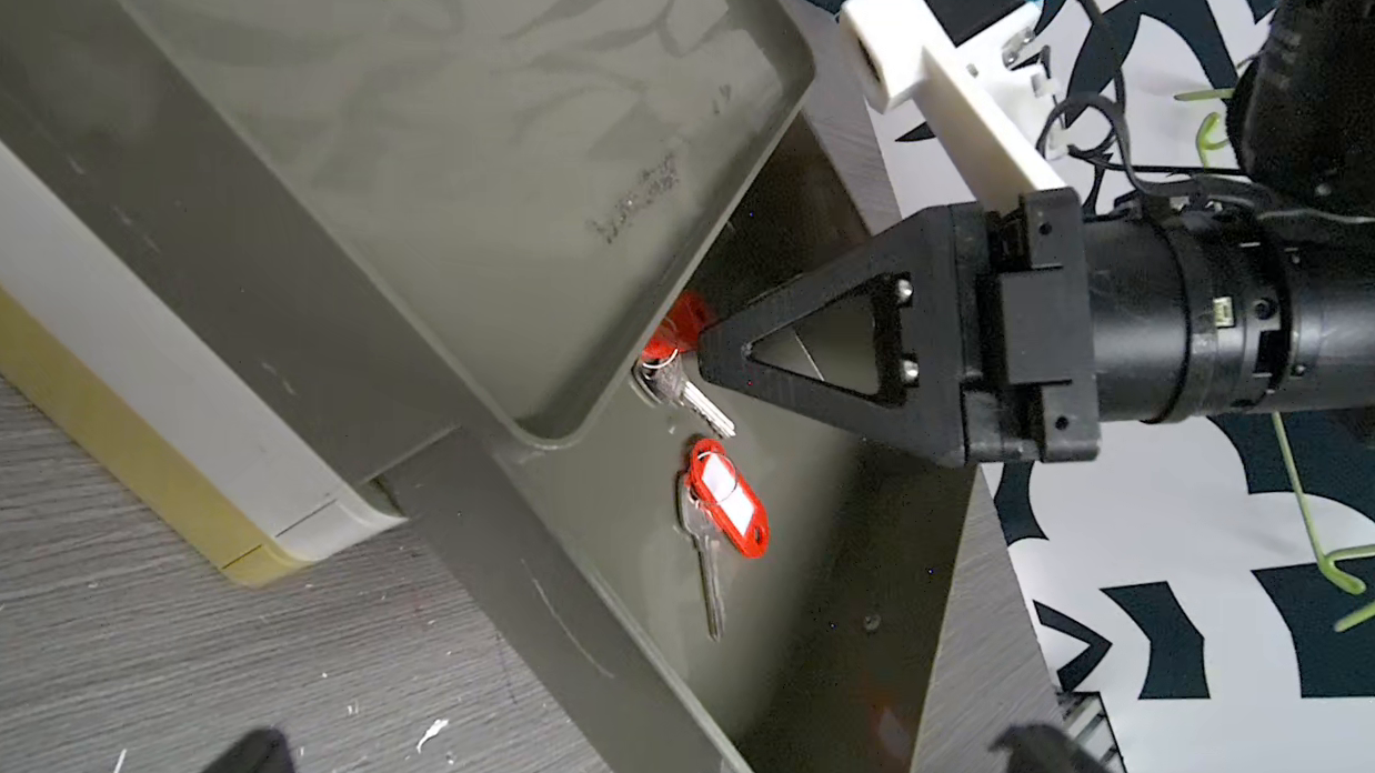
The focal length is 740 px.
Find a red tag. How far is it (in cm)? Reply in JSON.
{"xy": [724, 494], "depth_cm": 26.5}
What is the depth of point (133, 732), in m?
0.255
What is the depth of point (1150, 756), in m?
0.709
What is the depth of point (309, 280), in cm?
13.7
